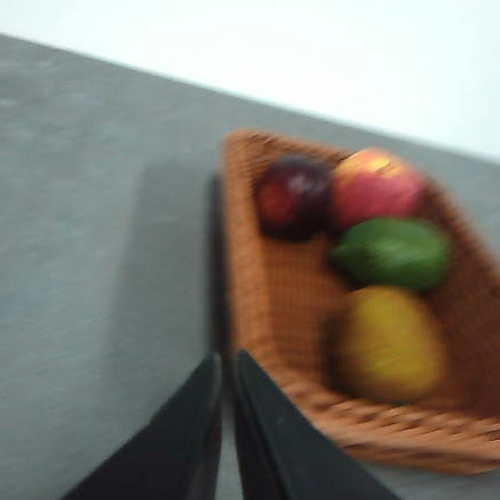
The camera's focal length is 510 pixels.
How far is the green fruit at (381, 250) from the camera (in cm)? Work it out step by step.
Physical size: about 8.0 cm
Opposite edges: (336, 245), (449, 260)
Size in pixels = sqrt((449 - 336)^2 + (260 - 245)^2) = 114 px
Distance = focal length * physical size / size in pixels = 510 * 8.0 / 114 = 35.8 cm
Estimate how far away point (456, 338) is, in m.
0.35
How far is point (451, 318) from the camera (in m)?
0.36
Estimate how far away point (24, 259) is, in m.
0.33
